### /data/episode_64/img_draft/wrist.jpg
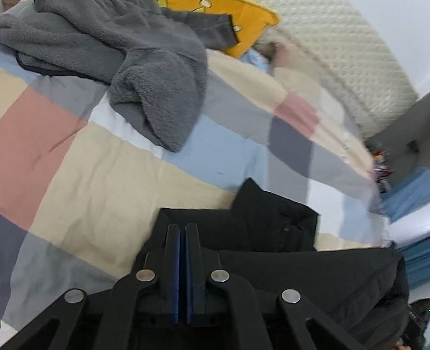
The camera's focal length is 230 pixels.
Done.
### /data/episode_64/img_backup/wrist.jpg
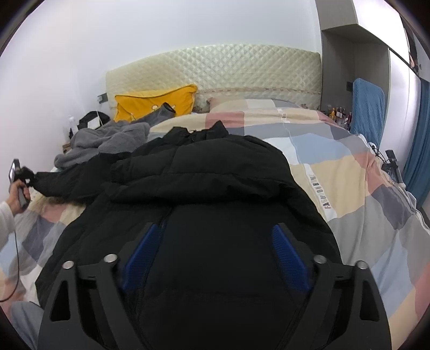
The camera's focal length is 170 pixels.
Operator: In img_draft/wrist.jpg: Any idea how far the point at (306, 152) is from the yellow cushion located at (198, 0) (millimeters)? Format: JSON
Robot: {"value_mm": 653}
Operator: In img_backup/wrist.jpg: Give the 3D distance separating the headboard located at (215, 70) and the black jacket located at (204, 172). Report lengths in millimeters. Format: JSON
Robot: {"value_mm": 958}
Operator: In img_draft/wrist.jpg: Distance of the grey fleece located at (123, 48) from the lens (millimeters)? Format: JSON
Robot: {"value_mm": 402}
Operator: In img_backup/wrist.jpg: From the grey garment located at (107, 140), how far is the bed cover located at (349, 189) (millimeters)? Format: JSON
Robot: {"value_mm": 809}
